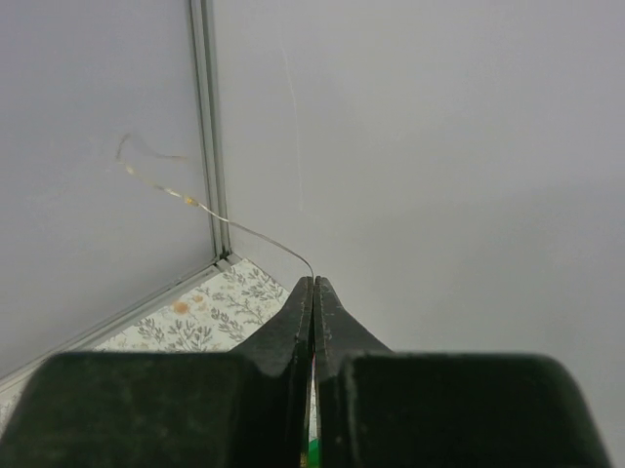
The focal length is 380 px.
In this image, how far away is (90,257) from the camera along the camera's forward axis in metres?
0.68

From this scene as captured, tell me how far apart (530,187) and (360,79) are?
230 millimetres

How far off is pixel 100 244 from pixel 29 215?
12.7 centimetres

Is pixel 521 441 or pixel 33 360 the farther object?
pixel 33 360

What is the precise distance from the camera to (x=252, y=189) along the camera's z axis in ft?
2.41

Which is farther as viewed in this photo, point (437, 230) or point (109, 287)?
point (109, 287)

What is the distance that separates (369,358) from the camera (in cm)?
3.3

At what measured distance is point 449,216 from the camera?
46.5 centimetres

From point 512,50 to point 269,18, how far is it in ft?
1.07

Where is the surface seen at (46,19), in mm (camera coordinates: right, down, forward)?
(-336, -272, 471)

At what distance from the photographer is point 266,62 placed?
560 millimetres

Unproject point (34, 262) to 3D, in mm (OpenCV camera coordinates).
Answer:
(-452, 40, 607)

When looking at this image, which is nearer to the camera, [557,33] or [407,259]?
[557,33]

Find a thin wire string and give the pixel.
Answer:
(244, 229)

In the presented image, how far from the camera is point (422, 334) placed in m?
0.60

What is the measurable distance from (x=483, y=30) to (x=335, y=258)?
40.2 centimetres

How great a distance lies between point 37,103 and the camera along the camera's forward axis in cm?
50.6

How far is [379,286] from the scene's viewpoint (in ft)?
2.00
